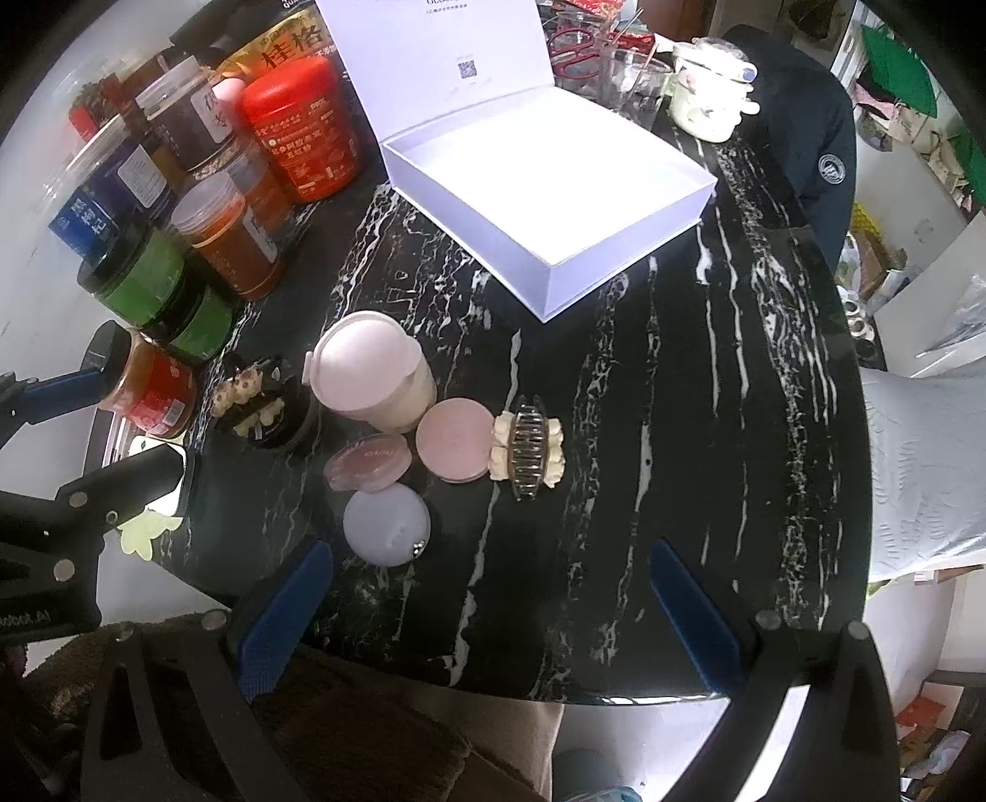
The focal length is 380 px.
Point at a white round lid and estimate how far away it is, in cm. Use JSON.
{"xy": [361, 360], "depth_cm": 19.1}
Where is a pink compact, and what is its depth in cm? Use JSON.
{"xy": [453, 438], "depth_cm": 22.6}
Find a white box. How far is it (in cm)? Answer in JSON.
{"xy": [546, 185], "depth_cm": 31.5}
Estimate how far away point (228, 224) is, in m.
0.212
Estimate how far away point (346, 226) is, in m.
0.314
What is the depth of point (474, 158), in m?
0.332
